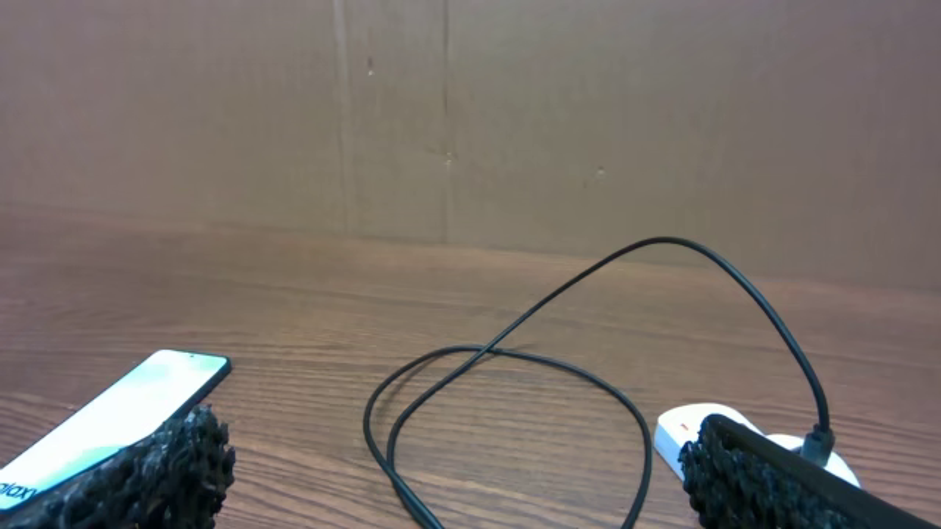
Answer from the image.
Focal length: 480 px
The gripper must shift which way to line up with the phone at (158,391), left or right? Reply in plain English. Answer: Pretty sure it's left.
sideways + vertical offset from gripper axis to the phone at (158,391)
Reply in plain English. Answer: It's 24.3 centimeters to the left and 17.5 centimeters down.
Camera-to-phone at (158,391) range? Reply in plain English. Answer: 37.1 centimeters or so.
